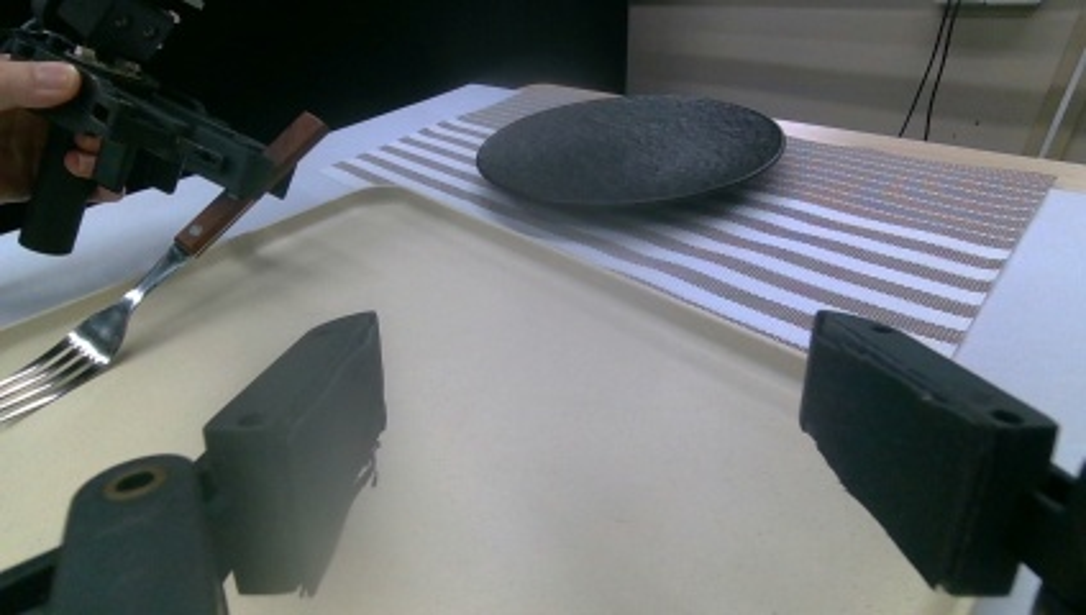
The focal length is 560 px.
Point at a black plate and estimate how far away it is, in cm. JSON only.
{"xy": [636, 149], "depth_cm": 40.8}
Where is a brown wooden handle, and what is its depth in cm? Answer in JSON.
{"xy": [306, 129], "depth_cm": 30.2}
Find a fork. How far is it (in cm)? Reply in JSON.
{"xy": [78, 360], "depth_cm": 26.5}
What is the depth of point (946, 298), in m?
0.244
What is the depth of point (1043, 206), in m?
0.296
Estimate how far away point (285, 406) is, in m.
0.067
